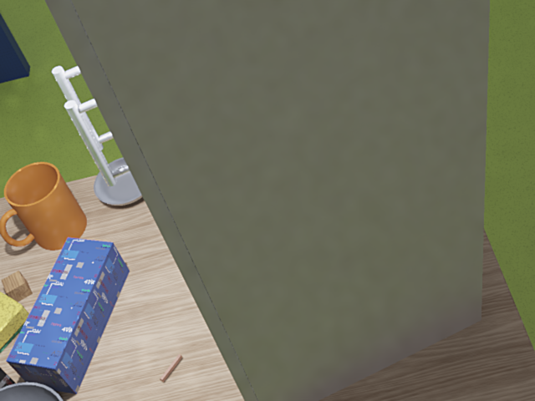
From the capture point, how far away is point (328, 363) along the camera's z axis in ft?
2.91

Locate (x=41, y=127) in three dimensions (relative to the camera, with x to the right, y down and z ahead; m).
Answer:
(-0.690, -0.223, 2.350)

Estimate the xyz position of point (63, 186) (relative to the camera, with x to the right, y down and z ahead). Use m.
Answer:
(-0.300, -0.020, 1.132)

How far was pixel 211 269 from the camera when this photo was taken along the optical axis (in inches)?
27.15

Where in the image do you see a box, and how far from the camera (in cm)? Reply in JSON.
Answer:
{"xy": [69, 315], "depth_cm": 100.5}

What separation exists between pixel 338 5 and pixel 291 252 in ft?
0.84

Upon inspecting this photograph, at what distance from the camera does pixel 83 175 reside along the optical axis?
7.149 ft

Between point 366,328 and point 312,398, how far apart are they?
126 mm

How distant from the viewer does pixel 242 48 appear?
53.8 centimetres

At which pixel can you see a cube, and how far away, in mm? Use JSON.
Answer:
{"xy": [17, 286], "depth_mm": 1112}

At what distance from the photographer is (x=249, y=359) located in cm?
81.6

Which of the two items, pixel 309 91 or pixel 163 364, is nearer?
pixel 309 91

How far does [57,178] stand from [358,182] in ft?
2.06

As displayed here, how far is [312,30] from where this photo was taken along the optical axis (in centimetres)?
55.2

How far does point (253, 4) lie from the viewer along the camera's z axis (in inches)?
20.39

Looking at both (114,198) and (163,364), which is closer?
(163,364)

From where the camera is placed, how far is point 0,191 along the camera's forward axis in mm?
2202

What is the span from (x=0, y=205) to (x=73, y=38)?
2.781 ft

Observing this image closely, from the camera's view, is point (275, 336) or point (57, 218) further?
point (57, 218)
